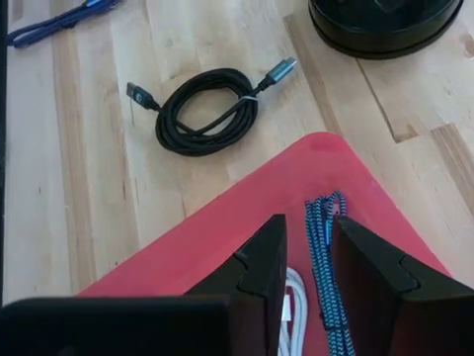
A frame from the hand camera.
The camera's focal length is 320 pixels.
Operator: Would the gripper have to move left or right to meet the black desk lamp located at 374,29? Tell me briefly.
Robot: That's right.
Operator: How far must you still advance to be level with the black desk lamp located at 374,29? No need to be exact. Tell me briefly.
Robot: 173 mm along the approach axis.
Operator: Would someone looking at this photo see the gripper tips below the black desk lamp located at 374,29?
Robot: Yes.
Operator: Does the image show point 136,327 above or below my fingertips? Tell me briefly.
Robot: In the image, point 136,327 is below the fingertips.
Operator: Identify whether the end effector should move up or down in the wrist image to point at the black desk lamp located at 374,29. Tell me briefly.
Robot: Go up.
